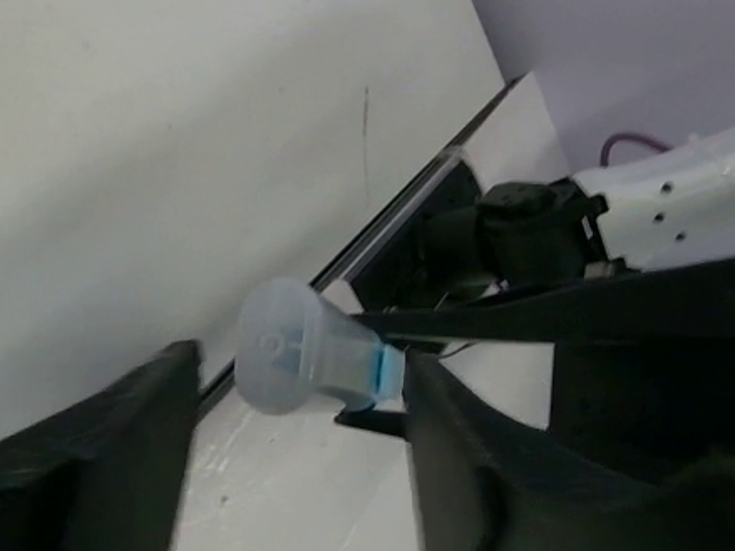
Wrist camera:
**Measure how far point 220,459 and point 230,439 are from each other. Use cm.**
1.3 cm

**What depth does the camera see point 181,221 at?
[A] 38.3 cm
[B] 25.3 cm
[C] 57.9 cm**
[A]

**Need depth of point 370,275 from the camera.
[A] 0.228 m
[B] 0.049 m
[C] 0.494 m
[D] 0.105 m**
[C]

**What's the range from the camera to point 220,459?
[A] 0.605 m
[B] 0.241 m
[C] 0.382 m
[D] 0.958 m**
[C]

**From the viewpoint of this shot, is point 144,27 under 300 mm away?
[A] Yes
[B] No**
[B]

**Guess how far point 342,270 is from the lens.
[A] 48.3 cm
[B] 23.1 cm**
[A]

